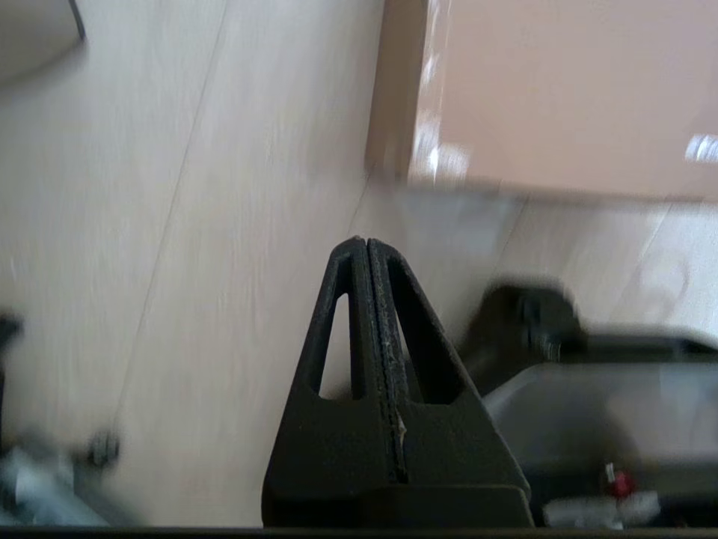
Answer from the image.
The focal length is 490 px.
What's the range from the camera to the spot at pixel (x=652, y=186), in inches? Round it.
19 inches
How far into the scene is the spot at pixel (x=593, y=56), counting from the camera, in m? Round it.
0.44 metres
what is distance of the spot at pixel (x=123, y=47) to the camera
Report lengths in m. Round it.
0.50 metres
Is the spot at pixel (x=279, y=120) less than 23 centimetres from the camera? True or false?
false
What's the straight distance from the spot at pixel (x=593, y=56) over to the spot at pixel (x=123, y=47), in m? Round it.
0.46 metres
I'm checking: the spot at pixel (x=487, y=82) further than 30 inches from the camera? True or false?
false
